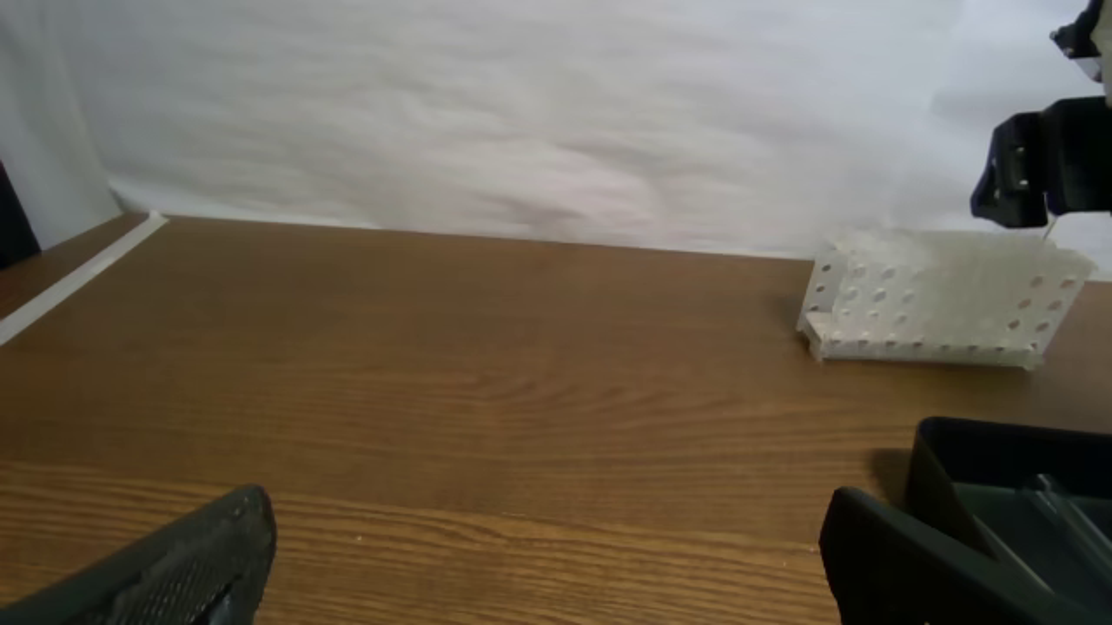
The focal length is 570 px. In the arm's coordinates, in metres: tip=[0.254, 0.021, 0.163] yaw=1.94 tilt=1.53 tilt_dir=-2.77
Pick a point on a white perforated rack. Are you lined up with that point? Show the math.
White perforated rack: at (921, 296)
Spot straight below the gripper: below the image
Offset right in the image ~ 0.269 m
Offset up in the image ~ 0.328 m
Image right, in the arm's axes = (cos(yaw), sin(yaw)) = (cos(1.94), sin(1.94)) = (-0.361, 0.933)
Image up, in the arm's axes = (-sin(yaw), cos(yaw)) = (-0.933, -0.361)
Move = offset right * image right + offset up * image up = 0.269 * (-0.361, 0.933) + 0.328 * (-0.933, -0.361) = (-0.403, 0.133) m
Goal = tip + move = (0.254, 0.021) + (-0.403, 0.133) = (-0.149, 0.154) m
Distance to move = sqrt((-0.403)**2 + 0.133**2) = 0.424 m
Lined up (within 0.02 m)? 0.424 >= 0.02, so no
